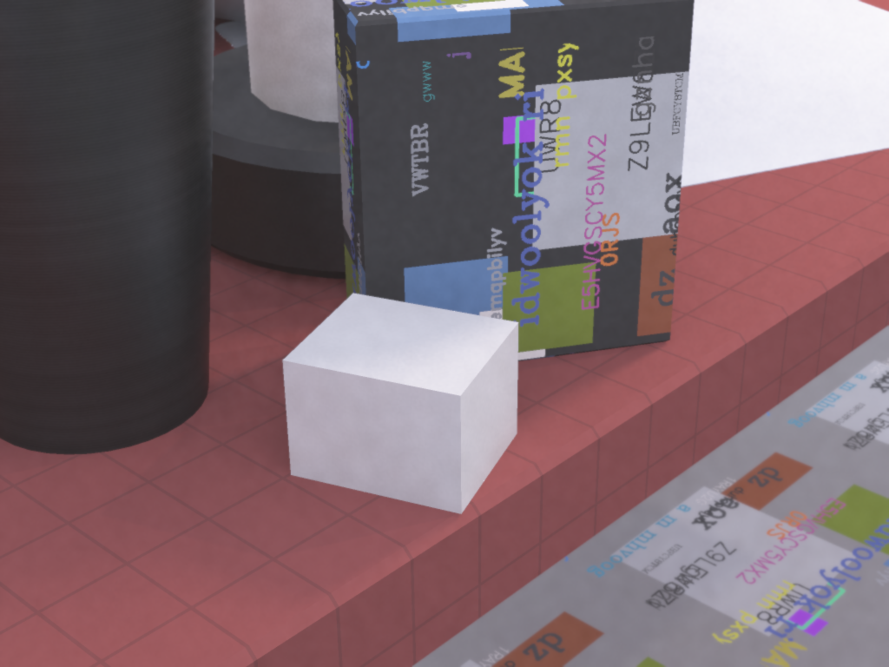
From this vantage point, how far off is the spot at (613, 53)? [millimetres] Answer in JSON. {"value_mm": 303}
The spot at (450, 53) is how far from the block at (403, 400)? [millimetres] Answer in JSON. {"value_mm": 74}
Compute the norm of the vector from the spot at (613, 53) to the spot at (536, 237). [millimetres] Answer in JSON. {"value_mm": 44}
